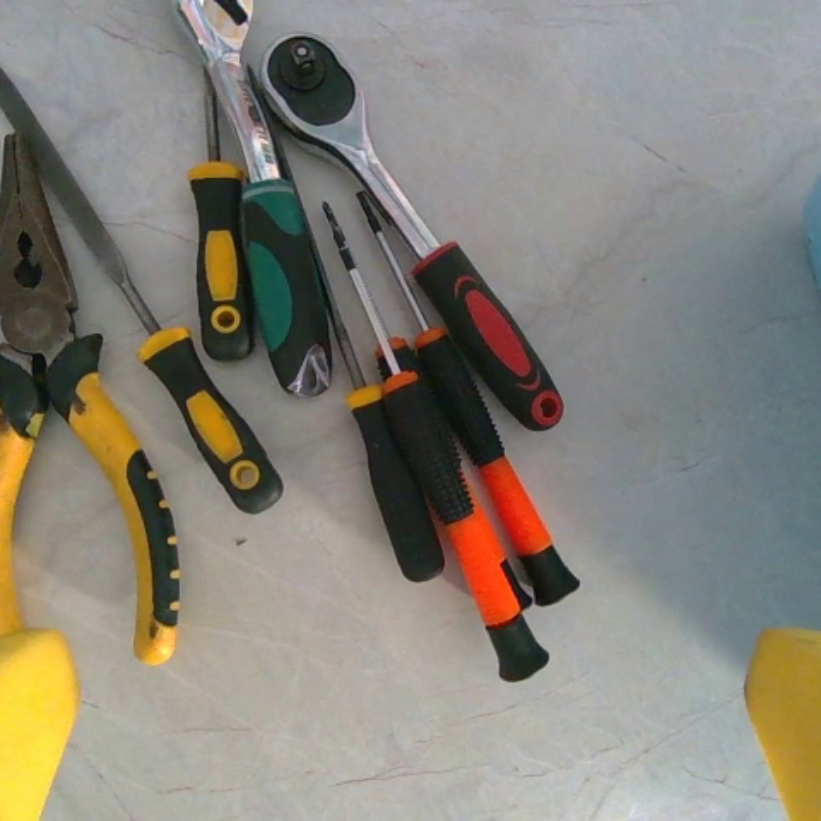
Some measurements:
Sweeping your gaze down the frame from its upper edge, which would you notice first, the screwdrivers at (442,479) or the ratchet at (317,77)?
the ratchet
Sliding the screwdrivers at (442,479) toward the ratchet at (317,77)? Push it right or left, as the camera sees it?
left
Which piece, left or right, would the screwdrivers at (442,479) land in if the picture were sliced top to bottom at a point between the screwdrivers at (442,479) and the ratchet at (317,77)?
right
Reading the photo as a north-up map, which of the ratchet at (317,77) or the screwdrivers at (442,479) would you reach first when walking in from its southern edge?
the screwdrivers
